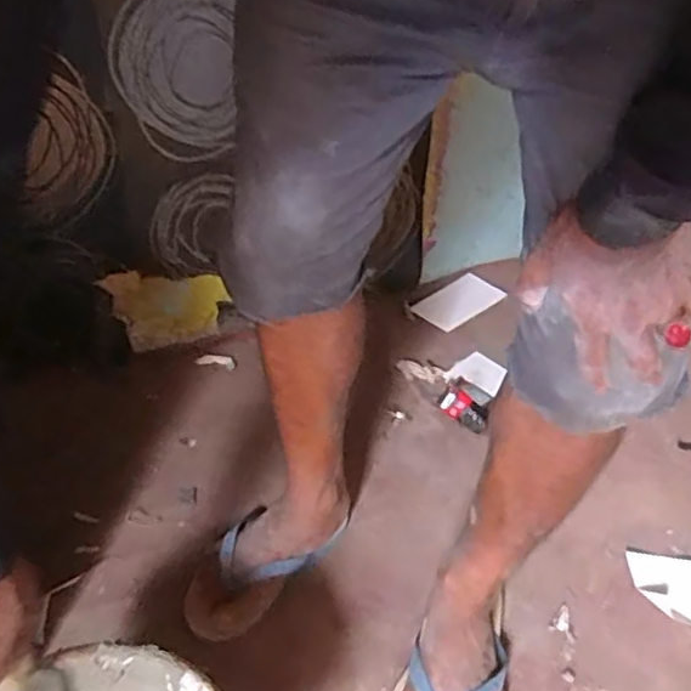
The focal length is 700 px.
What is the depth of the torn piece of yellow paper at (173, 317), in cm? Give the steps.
Opposite edges: (110, 301), (230, 301)
True size ≈ 20.5 cm
Size in pixels = 230 - 110 = 120 px
Depth = focal length · true size / size in pixels = 700 · 20.5 / 120 = 119.6 cm
